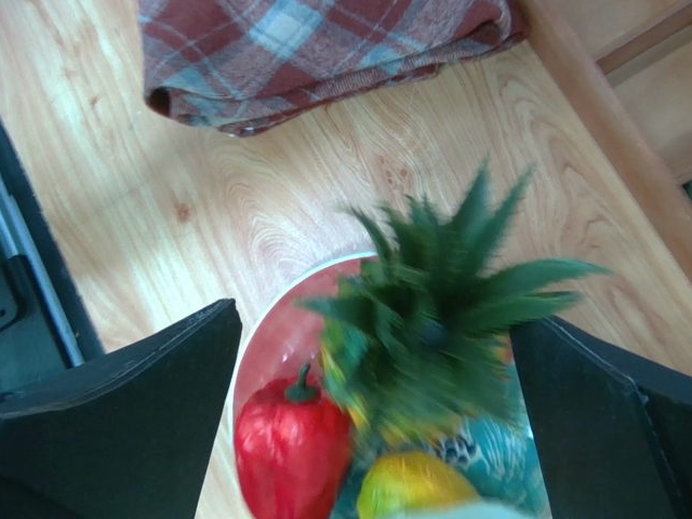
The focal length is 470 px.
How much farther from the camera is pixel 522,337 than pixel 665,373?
4.8 cm
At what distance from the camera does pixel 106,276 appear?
39.2 cm
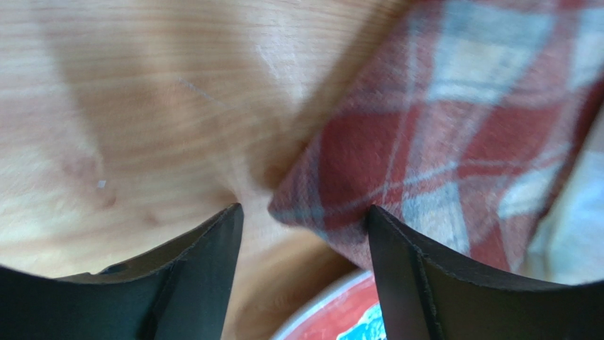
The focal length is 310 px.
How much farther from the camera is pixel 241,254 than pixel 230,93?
4.9 cm
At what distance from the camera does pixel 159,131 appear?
11.7 cm
